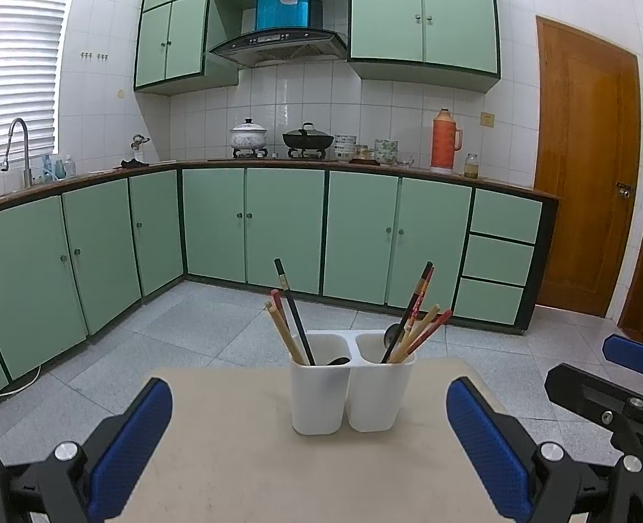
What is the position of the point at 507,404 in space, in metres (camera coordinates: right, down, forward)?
(0.755, 0.556, 1.117)

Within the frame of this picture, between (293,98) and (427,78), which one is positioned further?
(293,98)

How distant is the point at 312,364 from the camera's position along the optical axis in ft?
1.34

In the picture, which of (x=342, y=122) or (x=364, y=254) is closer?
(x=364, y=254)

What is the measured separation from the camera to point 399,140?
201.5cm

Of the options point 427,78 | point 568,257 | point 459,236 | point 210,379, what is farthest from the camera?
point 568,257

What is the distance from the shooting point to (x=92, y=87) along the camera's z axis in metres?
1.58

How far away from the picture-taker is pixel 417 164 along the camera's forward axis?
202.7 cm

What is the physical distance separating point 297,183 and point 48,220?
122.4cm

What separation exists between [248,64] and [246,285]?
5.089ft

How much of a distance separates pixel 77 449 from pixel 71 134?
7.296 ft

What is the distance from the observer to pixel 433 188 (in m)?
1.53

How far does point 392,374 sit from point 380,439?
10.8 centimetres

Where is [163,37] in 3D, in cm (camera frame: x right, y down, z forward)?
(-104.3, -155.8, 173.7)

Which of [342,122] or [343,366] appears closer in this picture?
[343,366]

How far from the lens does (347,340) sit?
406 millimetres

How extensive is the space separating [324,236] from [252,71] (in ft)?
4.58

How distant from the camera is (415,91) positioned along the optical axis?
188.6 cm

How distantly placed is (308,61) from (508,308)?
6.456 ft

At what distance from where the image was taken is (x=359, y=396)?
38.5cm

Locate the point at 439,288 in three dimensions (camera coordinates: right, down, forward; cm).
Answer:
(61.5, 13.2, 167.4)

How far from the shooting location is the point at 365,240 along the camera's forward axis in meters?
1.72

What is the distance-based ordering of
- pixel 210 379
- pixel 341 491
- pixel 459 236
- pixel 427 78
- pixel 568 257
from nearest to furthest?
pixel 341 491
pixel 210 379
pixel 459 236
pixel 427 78
pixel 568 257
